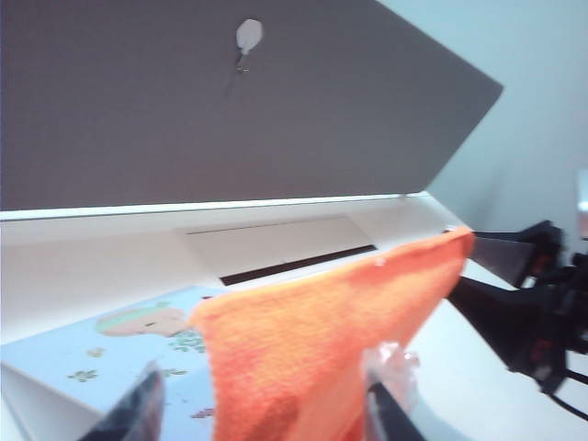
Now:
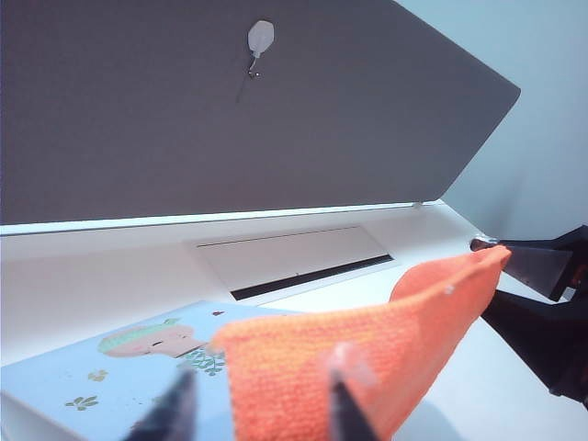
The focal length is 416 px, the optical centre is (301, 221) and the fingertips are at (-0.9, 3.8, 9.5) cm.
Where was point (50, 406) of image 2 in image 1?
[52, 378]
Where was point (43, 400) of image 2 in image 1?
[46, 373]
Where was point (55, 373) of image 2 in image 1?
[56, 350]
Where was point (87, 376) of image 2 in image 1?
[86, 352]
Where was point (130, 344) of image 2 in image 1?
[124, 325]
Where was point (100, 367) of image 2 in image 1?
[98, 345]
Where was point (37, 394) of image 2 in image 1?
[40, 368]
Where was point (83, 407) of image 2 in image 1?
[83, 379]
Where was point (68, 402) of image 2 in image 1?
[69, 375]
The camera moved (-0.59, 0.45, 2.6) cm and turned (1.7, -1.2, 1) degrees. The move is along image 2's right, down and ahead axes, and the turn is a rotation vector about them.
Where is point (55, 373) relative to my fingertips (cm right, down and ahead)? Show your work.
Match in image 1: (56, 350)
Lens distortion: small
Corrected for the turn = (56, 350) rotated by (-1.7, 1.2, -1) degrees = (68, 366)
Disparity in x = 68 − 55 = 13 px
Pixels from centre = 68 − 301 = -233 px
Depth = (focal length × move right − pixels from centre × move ahead) / disparity = (416 × (-0.59) − (-233) × 2.6) / 13 = (-245.44 − (-605.8)) / 13 = 360.36 / 13 = 27.7 cm
Right of the camera = (x − centre x) × depth / focal length = (55 − 301) × 27.7 / 416 = -16.4 cm
Down from the camera = (y − centre y) × depth / focal length = (373 − 221) × 27.7 / 416 = 10.1 cm
Offset = (right, down, depth) − fingertips = (-16.4, 10.1, 27.7) − (-0.9, 3.8, 9.5) = (-15.5, 6.3, 18.2) cm
If I closed now, would that point be between the fingertips? no
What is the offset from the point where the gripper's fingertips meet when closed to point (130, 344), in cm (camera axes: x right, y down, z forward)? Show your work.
Match in image 1: (124, 325)
Lens distortion: small
Corrected for the turn = (124, 325) rotated by (-1.7, 1.2, -1) degrees = (135, 340)
Disparity in x = 135 − 130 = 5 px, too small to triangulate
Estimated depth ≈ 31.7 cm
Right of the camera = (x − centre x) × depth / focal length = (130 − 301) × 31.7 / 416 = -13.0 cm
Down from the camera = (y − centre y) × depth / focal length = (344 − 221) × 31.7 / 416 = 9.4 cm
Offset = (right, down, depth) − fingertips = (-13.0, 9.4, 31.7) − (-0.9, 3.8, 9.5) = (-12.1, 5.6, 22.2) cm
If I closed now, would that point be between the fingertips? no
